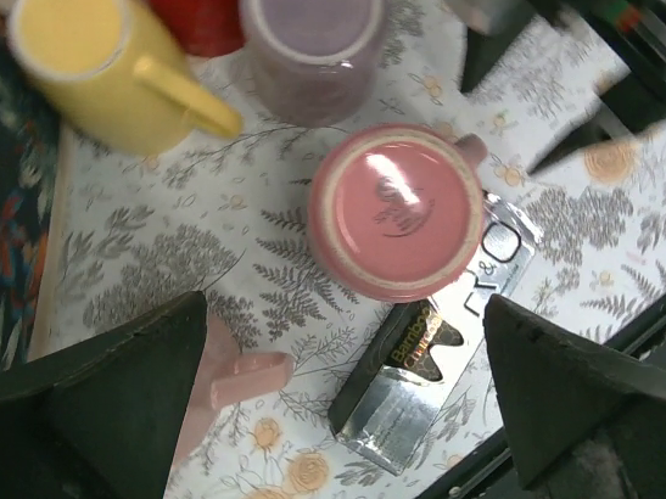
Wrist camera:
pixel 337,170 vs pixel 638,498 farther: pixel 337,170
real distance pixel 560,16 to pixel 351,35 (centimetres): 16.3
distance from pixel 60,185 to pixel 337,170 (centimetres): 20.5
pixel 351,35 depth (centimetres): 25.3
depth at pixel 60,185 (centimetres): 31.3
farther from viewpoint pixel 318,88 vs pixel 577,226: pixel 577,226
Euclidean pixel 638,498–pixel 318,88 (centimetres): 24.1
